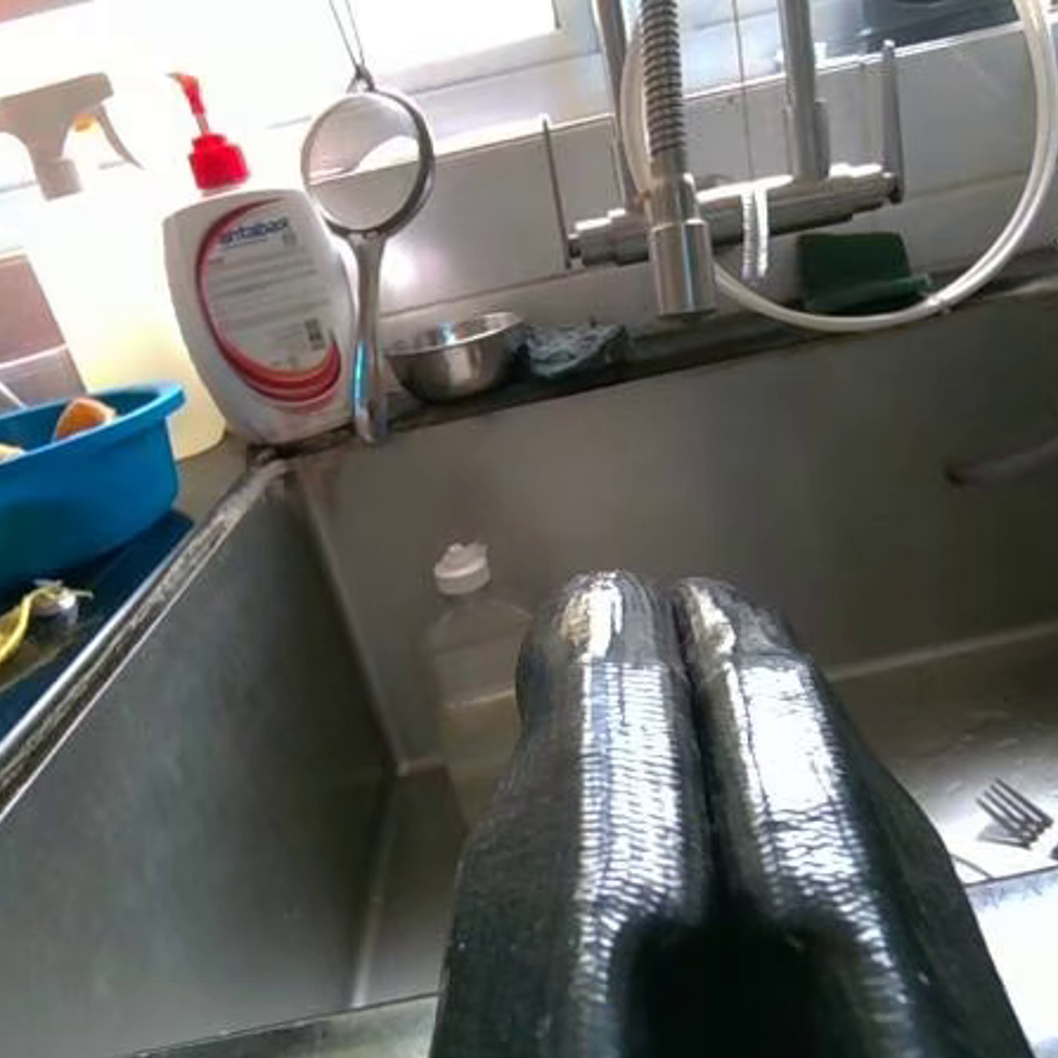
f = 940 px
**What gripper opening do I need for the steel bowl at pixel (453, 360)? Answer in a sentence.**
My estimate is 7.4 cm.

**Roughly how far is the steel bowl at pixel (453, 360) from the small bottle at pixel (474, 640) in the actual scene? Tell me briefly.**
About 15.6 cm apart.

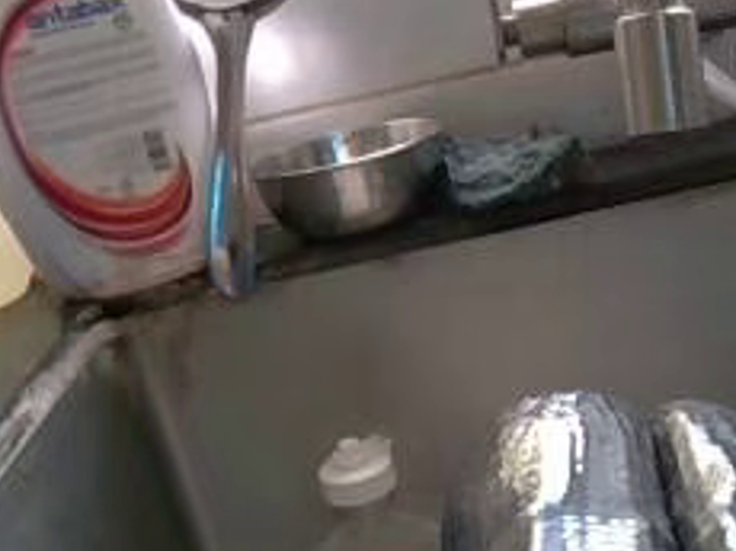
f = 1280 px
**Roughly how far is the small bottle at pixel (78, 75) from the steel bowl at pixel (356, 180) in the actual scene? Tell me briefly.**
About 11.5 cm apart.

